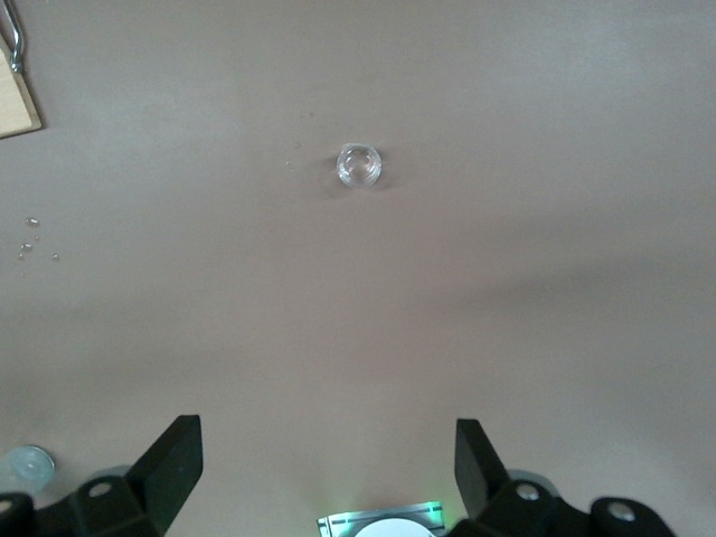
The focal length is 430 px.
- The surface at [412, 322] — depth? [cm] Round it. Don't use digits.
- Fifty-nine centimetres
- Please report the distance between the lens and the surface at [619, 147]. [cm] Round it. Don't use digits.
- Fifty-three centimetres
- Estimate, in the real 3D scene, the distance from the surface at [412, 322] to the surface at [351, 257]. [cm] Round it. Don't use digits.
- Twelve centimetres
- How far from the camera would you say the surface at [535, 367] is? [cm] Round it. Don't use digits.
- Sixty-one centimetres
